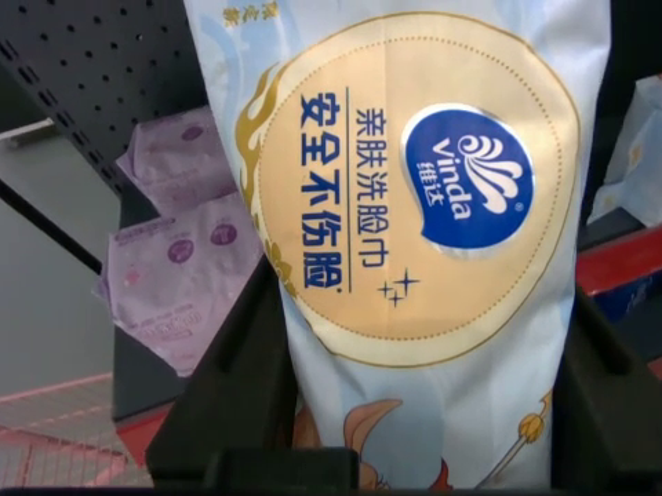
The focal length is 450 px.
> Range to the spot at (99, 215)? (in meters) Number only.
1.96
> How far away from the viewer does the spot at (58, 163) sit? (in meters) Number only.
2.23
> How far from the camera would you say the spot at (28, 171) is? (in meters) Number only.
2.25
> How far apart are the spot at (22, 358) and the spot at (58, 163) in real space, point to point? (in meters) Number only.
0.98
